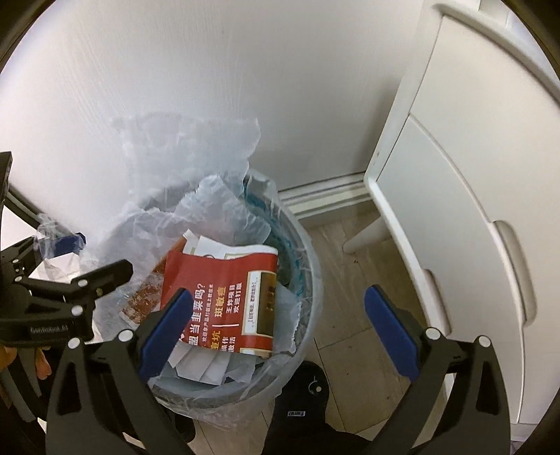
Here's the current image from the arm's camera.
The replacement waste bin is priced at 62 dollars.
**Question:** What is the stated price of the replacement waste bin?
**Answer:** The replacement waste bin is priced at 62 dollars.

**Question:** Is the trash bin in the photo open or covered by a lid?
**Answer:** Open, without a lid

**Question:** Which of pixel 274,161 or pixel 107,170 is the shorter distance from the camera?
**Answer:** Pixel 107,170

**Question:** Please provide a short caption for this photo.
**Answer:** A robotic gripper is positioned near a lined waste bin containing discarded packaging beside white panels.

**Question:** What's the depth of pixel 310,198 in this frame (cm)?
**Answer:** 49.4 cm

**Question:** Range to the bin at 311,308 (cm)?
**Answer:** 18.5 cm

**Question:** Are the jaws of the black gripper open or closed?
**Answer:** Open

